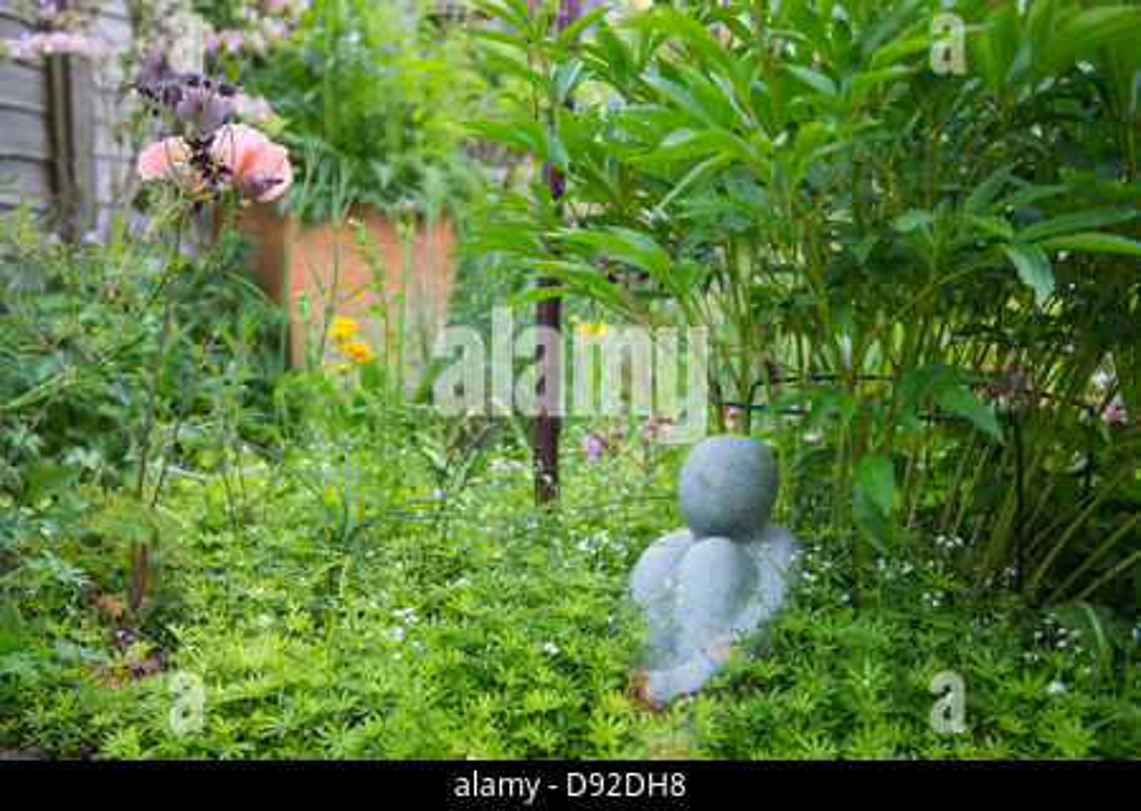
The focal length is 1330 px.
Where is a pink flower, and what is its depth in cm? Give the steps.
Pixel: (254, 163)
Edges: (221, 130), (282, 191)
Size in the image = sqrt((282 - 221)^2 + (191 - 130)^2) = 86 px
Actual size: about 8.5 cm
Depth = focal length * actual size / size in the image = 1330 * 8.5 / 86 = 131.5 cm
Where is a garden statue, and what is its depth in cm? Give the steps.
Pixel: (713, 568)
Edges: (668, 700), (754, 439)
Size in the image = sqrt((754 - 668)^2 + (700 - 439)^2) = 275 px
Actual size: about 25.9 cm
Depth = focal length * actual size / size in the image = 1330 * 25.9 / 275 = 125.3 cm
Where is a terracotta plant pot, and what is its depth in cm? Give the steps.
Pixel: (353, 274)
Edges: (237, 226), (447, 302)
Size in the image = sqrt((447 - 237)^2 + (302 - 226)^2) = 223 px
Actual size: about 45.0 cm
Depth = focal length * actual size / size in the image = 1330 * 45.0 / 223 = 268.4 cm
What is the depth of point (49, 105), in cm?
255.3
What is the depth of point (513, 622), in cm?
125.9
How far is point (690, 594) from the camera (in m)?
1.239
